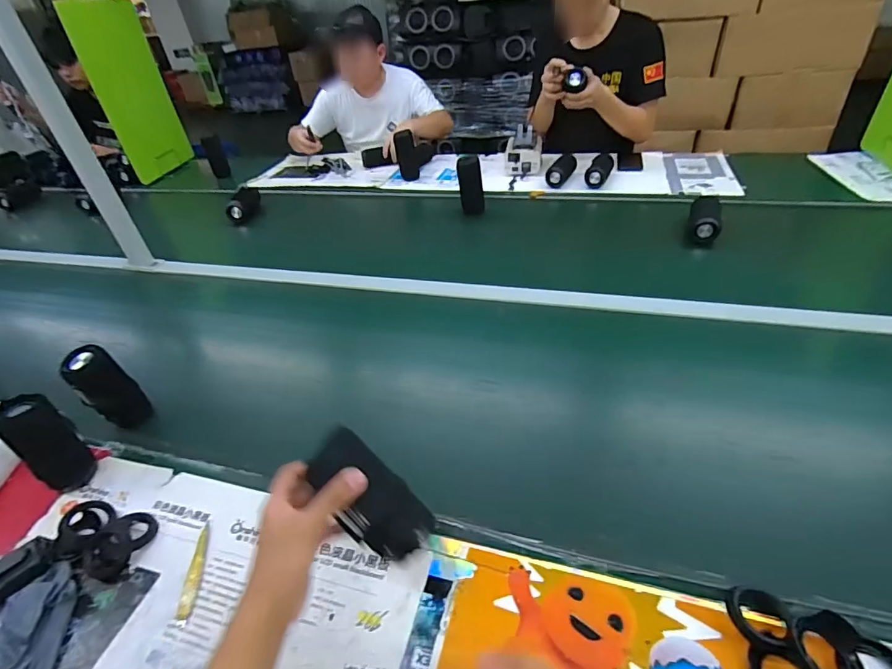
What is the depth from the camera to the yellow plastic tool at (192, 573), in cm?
55.1
